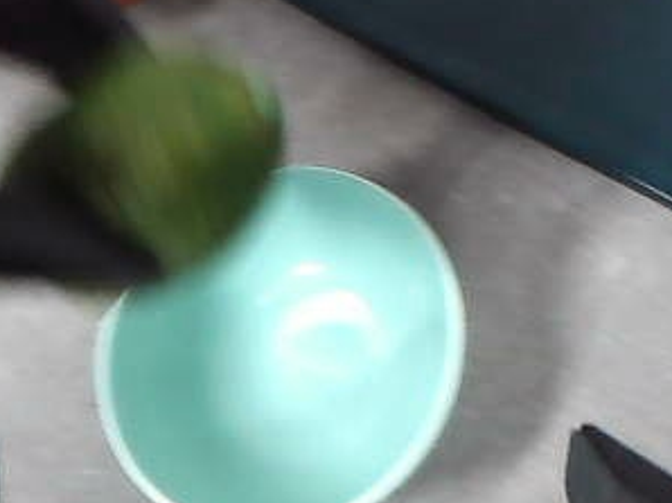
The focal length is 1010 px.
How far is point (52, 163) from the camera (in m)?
0.229
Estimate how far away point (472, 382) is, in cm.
34.8
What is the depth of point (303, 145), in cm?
40.3
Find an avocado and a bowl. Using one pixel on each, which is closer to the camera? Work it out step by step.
Avocado: pixel (156, 152), depth ~ 21.9 cm
Bowl: pixel (287, 359), depth ~ 37.3 cm
Compare the depths: 21.9 < 37.3
Closer: avocado
